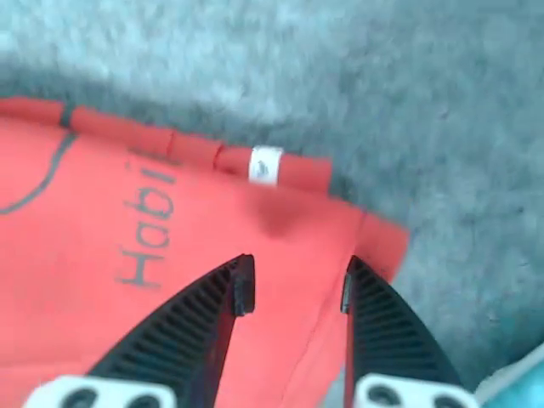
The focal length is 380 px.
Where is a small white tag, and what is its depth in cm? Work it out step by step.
Pixel: (264, 164)
Endpoints: (262, 182), (267, 146)
Size in pixels = sqrt((267 - 262)**2 + (182 - 146)**2) = 36 px
True size ~ 1.3 cm
Distance from the camera = focal length * true size / size in pixels = 380 * 1.3 / 36 = 13.7 cm
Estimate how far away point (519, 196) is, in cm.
15.1
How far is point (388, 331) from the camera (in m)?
0.095
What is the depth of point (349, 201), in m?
0.154
